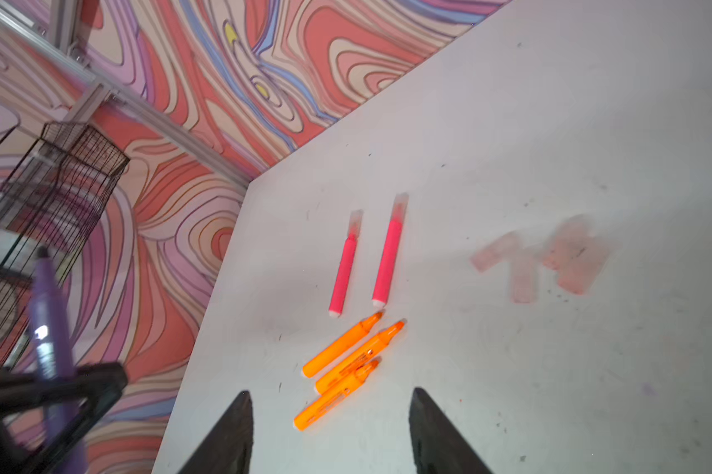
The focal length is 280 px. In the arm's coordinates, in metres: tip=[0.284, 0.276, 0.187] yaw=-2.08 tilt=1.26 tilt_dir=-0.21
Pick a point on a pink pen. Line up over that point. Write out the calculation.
Pink pen: pixel (399, 205)
Going straight down, the gripper lands at: (494, 443)
Gap right in the picture ≈ -0.024 m
Gap up in the picture ≈ 0.235 m
Picture right, in the arm's axes = (cos(yaw), sin(yaw)) = (cos(-2.08), sin(-2.08)) = (-0.487, -0.873)
Picture up, in the arm's axes = (-sin(yaw), cos(yaw)) = (0.873, -0.487)
Move = gap right * picture right + gap up * picture up = -0.024 * (-0.487, -0.873) + 0.235 * (0.873, -0.487) = (0.217, -0.093) m
New position = tip + move = (0.284, 0.276) + (0.217, -0.093) = (0.501, 0.183) m
Distance to move = sqrt(0.217^2 + (-0.093)^2) = 0.236 m
Lined up to begin with (within 0.02 m)? 0.236 >= 0.02, so no
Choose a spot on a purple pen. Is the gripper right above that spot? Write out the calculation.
Purple pen: pixel (49, 330)
Going straight down, the gripper lands at: (494, 443)
Gap right in the picture ≈ -0.130 m
Gap up in the picture ≈ 0.042 m
Picture right, in the arm's axes = (cos(yaw), sin(yaw)) = (cos(-2.08), sin(-2.08)) = (-0.487, -0.873)
Picture up, in the arm's axes = (-sin(yaw), cos(yaw)) = (0.873, -0.487)
Move = gap right * picture right + gap up * picture up = -0.130 * (-0.487, -0.873) + 0.042 * (0.873, -0.487) = (0.100, 0.093) m
New position = tip + move = (0.284, 0.276) + (0.100, 0.093) = (0.384, 0.369) m
Distance to move = sqrt(0.100^2 + 0.093^2) = 0.137 m
Lined up (within 0.02 m)? 0.137 >= 0.02, so no
